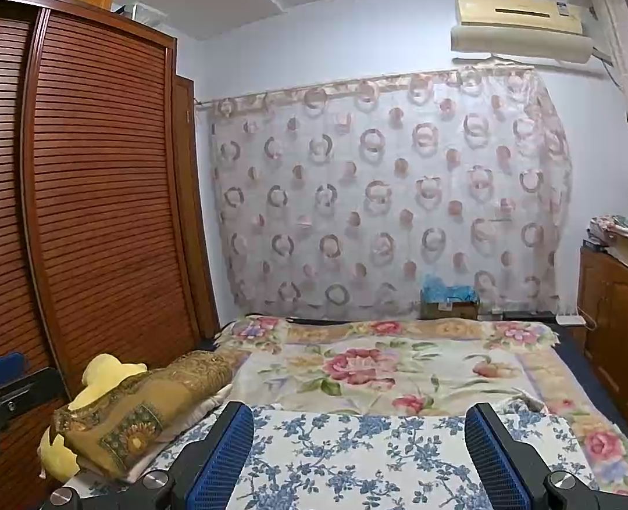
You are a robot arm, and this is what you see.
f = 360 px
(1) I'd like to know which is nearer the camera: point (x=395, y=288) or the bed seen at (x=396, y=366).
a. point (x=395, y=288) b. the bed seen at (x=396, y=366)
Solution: b.
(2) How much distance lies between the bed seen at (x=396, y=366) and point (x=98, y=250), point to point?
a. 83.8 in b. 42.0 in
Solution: b.
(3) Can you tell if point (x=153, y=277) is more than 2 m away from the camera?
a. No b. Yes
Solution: a.
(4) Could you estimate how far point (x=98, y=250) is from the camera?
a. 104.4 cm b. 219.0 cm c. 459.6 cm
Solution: a.
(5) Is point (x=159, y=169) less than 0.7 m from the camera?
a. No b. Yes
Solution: a.
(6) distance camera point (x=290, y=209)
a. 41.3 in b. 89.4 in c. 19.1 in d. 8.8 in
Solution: b.
